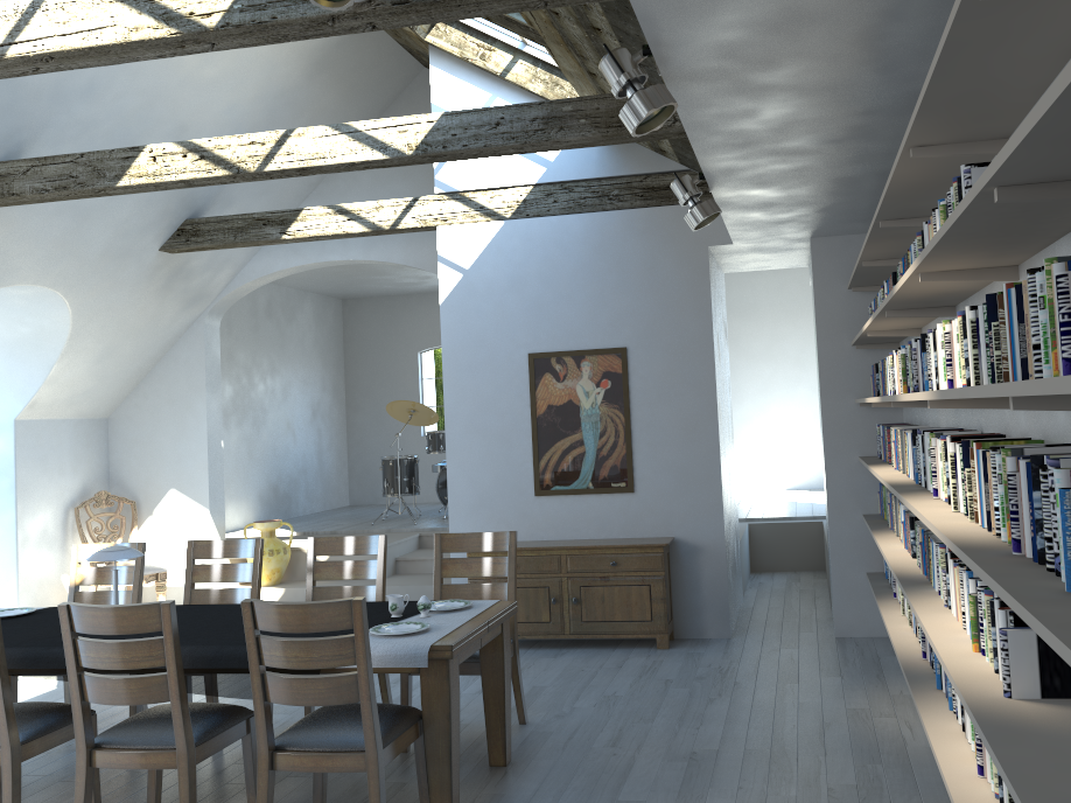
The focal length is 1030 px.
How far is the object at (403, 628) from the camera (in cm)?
432.2
